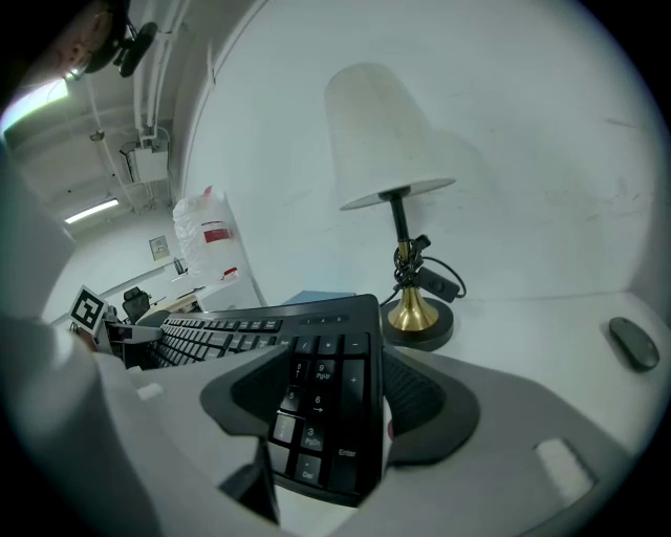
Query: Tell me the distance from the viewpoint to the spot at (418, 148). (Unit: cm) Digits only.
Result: 11.9
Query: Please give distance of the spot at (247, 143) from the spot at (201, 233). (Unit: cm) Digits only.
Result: 47.1
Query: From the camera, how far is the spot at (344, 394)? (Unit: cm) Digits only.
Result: 8.4
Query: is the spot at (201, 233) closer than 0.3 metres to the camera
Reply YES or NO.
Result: NO.
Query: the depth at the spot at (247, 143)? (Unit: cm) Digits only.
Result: 48.0
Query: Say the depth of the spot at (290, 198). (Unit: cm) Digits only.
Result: 44.8
